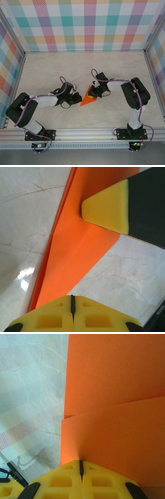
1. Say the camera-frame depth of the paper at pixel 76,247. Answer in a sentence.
It's roughly 0.135 m from the lens.
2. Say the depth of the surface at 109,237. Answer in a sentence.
It's roughly 0.170 m from the lens.
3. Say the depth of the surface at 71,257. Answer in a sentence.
It's roughly 0.133 m from the lens.
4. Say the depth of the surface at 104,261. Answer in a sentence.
It's roughly 0.175 m from the lens.
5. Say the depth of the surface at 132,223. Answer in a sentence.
It's roughly 0.105 m from the lens.
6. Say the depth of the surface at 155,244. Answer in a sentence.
It's roughly 0.107 m from the lens.
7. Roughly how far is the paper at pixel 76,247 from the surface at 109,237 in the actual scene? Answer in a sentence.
It comes to 0.050 m.
